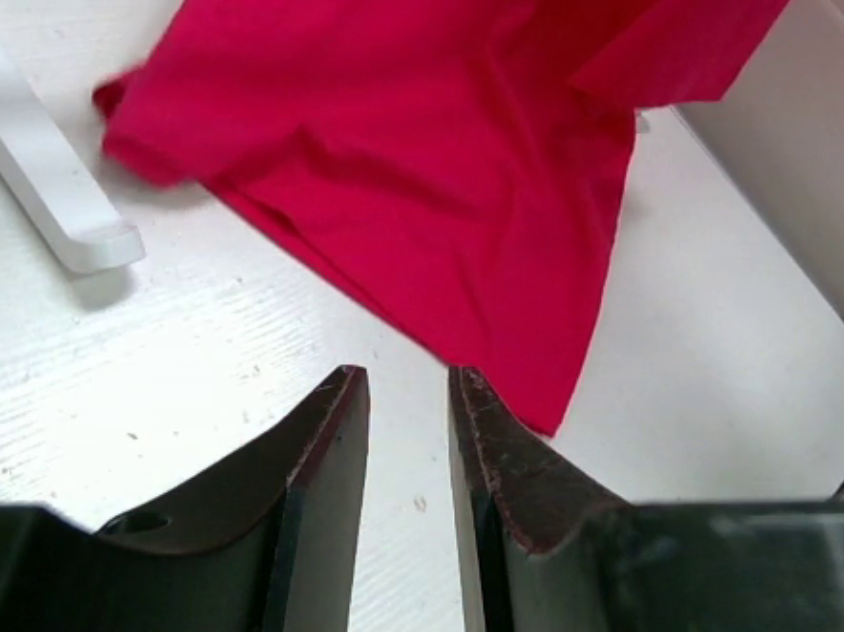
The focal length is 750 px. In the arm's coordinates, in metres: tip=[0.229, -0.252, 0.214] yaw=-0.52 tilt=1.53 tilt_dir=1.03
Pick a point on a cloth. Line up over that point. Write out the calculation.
Cloth: pixel (413, 52)
Where the gripper would land: (188, 611)
Offset right in the picture ≈ 0.085 m
Offset up in the picture ≈ 0.395 m
Picture right, in the arm's axes = (cos(yaw), sin(yaw)) = (cos(-0.52), sin(-0.52)) = (0.868, -0.497)
Picture up, in the arm's axes = (-sin(yaw), cos(yaw)) = (0.497, 0.868)
Move = offset right × picture right + offset up × picture up = 0.085 × (0.868, -0.497) + 0.395 × (0.497, 0.868) = (0.270, 0.301) m
Target = tip + move = (0.229, -0.252) + (0.270, 0.301) = (0.499, 0.049) m
Distance to move = √(0.270² + 0.301²) = 0.404 m
Lined up before the move (within 0.02 m)? 0.404 ≥ 0.02, so no
